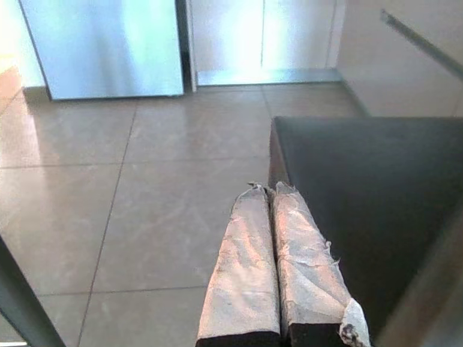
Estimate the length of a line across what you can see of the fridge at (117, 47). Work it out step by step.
True size ≈ 66.5 cm
Endpoints: (34, 50), (190, 46)
Size in pixels = √((190 − 34)² + (50 − 46)²) = 156 px
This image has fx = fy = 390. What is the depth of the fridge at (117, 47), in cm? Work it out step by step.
Depth = focal length × true size ÷ size in pixels = 390 × 66.5 ÷ 156 = 166.2 cm
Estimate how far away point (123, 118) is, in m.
1.68
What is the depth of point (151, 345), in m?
0.87
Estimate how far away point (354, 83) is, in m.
1.63
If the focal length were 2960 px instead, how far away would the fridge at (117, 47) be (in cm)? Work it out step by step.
Depth = focal length × true size ÷ size in pixels = 2960 × 66.5 ÷ 156 = 1261.8 cm
